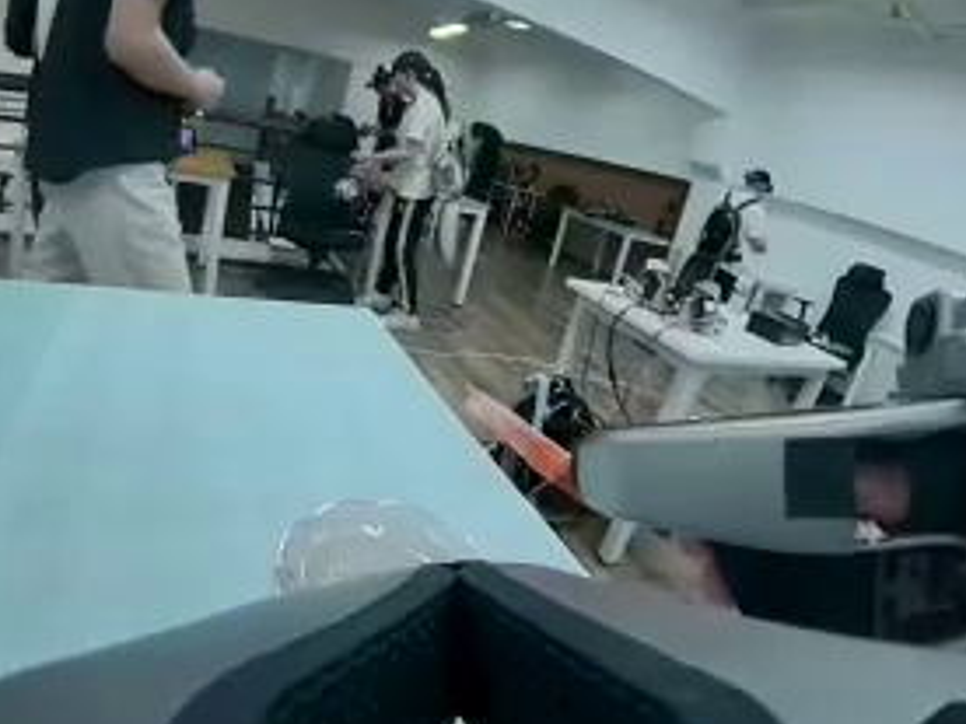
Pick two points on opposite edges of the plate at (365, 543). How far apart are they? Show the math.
True size: about 13.5 cm
Edge pixels: (279, 553), (448, 525)
Size in pixels = sqrt((448 - 279)^2 + (553 - 525)^2) = 171 px
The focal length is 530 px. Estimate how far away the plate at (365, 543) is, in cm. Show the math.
Distance from the camera = focal length * true size / size in pixels = 530 * 13.5 / 171 = 41.8 cm
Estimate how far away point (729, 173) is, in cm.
428.4
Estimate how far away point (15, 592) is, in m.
0.264
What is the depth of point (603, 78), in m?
4.917
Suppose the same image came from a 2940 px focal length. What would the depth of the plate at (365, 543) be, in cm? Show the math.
Distance from the camera = focal length * true size / size in pixels = 2940 * 13.5 / 171 = 232.1 cm
